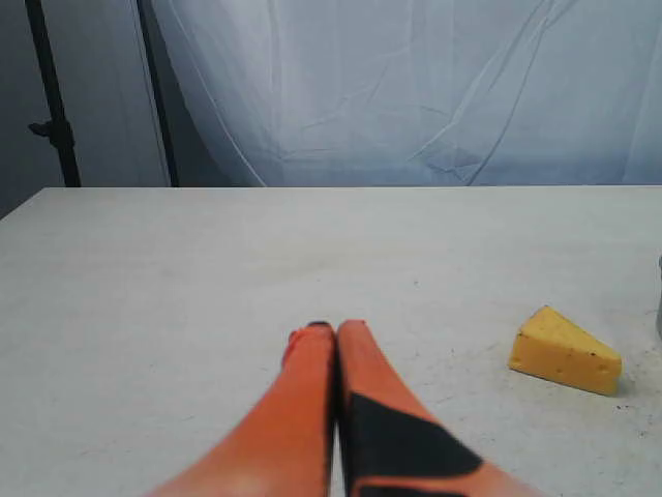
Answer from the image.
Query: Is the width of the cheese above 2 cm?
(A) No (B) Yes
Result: B
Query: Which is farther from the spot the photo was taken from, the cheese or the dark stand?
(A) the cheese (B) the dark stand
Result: B
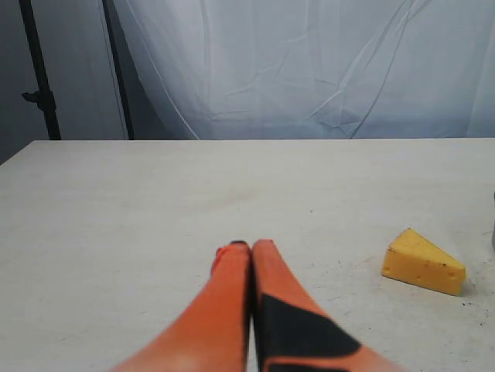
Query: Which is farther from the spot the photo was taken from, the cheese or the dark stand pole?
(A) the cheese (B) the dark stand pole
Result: B
